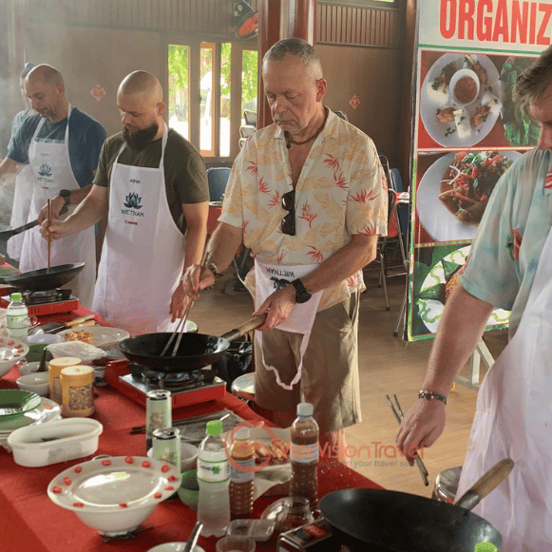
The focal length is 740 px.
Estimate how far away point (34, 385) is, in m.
2.170
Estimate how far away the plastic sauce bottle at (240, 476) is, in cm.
151.9
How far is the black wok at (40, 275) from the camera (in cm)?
321.5
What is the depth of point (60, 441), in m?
1.753
